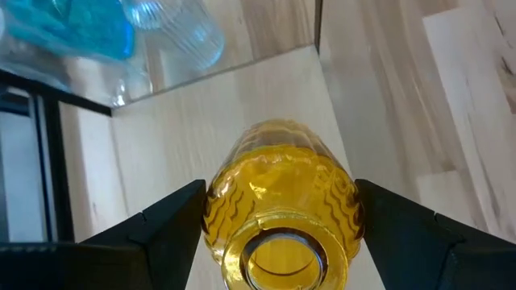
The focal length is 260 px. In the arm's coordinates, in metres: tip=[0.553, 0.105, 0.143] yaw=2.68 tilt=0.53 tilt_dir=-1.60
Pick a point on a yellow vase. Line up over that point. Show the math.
Yellow vase: at (284, 229)
Going straight down, the gripper lands at: (283, 192)
Error right in the picture ~ 0.004 m
Error up in the picture ~ -0.010 m
Picture right, in the arm's axes = (cos(yaw), sin(yaw)) = (cos(2.68), sin(2.68)) = (-0.895, 0.445)
Picture up, in the arm's axes = (-sin(yaw), cos(yaw)) = (-0.445, -0.895)
Move = error right * picture right + error up * picture up = 0.004 * (-0.895, 0.445) + (-0.010) * (-0.445, -0.895) = (0.001, 0.011) m
Goal = tip + move = (0.553, 0.105) + (0.001, 0.011) = (0.554, 0.116) m
Length of the move = sqrt(0.001**2 + 0.011**2) = 0.011 m
Lined up already (within 0.02 m)? 0.011 < 0.02, so yes
